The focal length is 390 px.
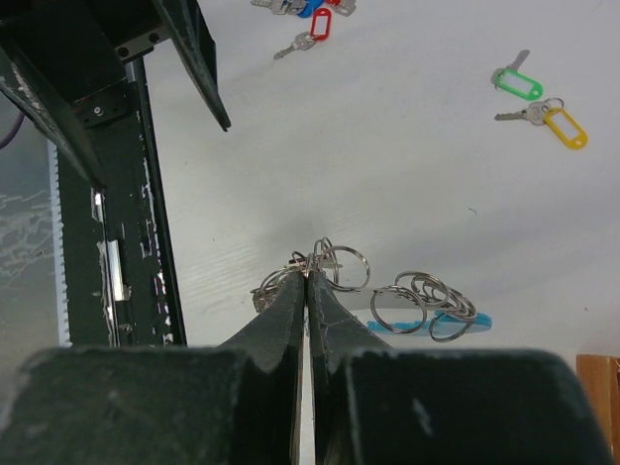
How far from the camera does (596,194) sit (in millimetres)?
353

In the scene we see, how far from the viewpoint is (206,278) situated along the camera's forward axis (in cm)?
40.1

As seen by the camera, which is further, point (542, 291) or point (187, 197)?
point (187, 197)

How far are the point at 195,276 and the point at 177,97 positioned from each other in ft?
0.752

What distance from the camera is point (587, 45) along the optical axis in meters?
0.397

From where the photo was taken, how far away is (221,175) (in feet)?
1.421

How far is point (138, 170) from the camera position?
45.3 centimetres

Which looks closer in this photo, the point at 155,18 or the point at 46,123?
the point at 46,123

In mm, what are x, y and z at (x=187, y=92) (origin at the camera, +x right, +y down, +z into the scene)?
(-151, -173, 476)

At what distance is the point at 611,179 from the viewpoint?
355mm

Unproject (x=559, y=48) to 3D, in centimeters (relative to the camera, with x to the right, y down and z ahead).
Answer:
(26.2, -19.3, 40.2)

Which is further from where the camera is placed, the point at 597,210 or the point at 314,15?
the point at 314,15

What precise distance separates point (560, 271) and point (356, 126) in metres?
0.243

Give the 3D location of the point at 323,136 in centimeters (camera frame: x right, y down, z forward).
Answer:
(1.5, -10.6, 42.3)

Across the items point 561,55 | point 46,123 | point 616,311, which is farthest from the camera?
point 561,55

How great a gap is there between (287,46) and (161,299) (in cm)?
32.9

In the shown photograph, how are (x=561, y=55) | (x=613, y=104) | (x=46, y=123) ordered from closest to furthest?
1. (x=46, y=123)
2. (x=613, y=104)
3. (x=561, y=55)

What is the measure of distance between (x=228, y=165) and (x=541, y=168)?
1.057 feet

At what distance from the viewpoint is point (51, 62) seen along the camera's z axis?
206 mm

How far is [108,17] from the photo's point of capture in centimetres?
21.8

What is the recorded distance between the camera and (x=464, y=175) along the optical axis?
38.2 cm

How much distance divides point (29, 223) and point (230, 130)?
0.266 meters

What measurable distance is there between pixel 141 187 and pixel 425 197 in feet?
1.037
